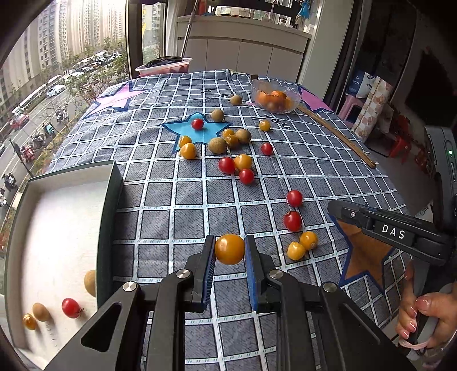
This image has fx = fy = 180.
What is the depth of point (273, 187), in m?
0.235
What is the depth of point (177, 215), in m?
0.195
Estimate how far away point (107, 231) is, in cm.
15.4
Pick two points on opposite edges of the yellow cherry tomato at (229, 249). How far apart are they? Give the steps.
Real size: about 2.1 cm
Opposite edges: (229, 233), (229, 265)
Size in pixels = 265 - 233 = 32 px
